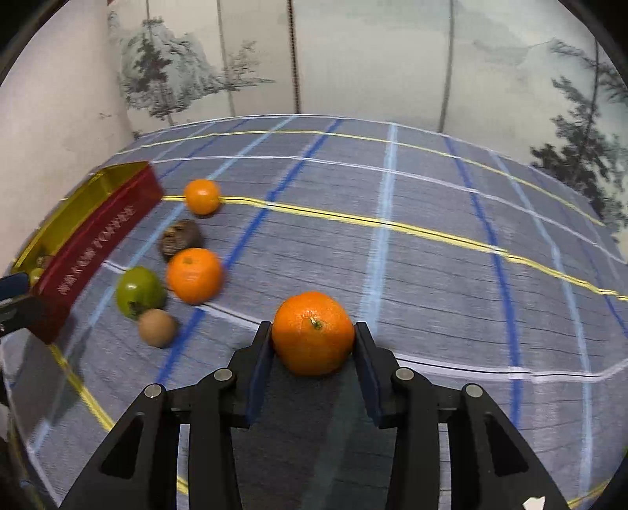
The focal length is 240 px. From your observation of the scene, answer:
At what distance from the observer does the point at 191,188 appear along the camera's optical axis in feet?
0.643

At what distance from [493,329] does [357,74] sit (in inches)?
30.83

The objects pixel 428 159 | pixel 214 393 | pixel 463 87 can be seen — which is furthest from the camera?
pixel 463 87

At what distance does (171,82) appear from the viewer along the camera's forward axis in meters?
0.884

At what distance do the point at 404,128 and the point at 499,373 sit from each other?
1.402ft

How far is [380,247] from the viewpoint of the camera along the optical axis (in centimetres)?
17.5

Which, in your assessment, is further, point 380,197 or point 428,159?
point 428,159

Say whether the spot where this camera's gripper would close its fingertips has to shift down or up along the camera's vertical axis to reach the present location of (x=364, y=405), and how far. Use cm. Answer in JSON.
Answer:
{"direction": "down", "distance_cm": 3.3}

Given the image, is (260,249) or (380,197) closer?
(260,249)

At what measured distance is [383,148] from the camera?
0.989 feet

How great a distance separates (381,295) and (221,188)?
0.667 feet

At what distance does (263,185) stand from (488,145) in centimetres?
74.1

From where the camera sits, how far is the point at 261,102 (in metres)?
0.815

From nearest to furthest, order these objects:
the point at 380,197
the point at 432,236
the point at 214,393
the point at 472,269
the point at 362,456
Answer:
the point at 214,393
the point at 362,456
the point at 472,269
the point at 432,236
the point at 380,197

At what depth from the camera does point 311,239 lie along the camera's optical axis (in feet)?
0.604

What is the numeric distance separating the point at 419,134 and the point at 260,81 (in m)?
0.754

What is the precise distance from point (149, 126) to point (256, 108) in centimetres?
94.4

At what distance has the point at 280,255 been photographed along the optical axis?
6.83 inches

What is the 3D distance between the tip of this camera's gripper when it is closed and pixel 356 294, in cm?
3.9

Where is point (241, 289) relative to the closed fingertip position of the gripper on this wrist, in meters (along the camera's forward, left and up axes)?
(0.026, 0.048, 0.021)

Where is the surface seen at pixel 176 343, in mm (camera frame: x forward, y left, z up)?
(129, 85, -48)

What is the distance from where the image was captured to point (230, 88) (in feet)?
2.860

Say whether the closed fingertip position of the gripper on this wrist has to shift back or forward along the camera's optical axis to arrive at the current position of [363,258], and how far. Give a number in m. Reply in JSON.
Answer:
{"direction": "forward", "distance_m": 0.040}

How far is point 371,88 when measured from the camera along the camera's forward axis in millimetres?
592

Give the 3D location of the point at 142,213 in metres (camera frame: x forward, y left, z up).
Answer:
(0.220, 0.192, 0.060)

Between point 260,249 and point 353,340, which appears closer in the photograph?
point 353,340

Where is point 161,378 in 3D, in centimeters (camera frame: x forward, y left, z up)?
(11.3, 9.1, -6.7)
